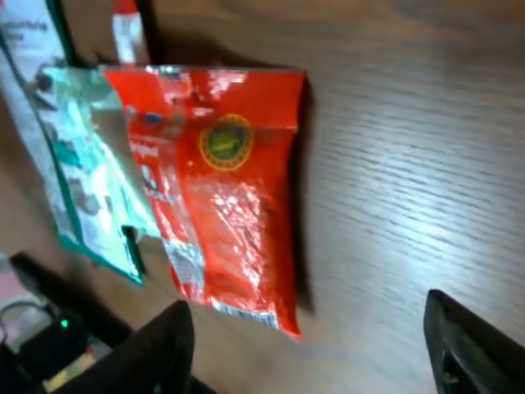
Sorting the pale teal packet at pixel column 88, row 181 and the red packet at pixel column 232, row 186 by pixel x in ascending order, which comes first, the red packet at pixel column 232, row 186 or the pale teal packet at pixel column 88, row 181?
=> The pale teal packet.
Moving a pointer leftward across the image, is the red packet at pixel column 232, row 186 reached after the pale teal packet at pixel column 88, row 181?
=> No.
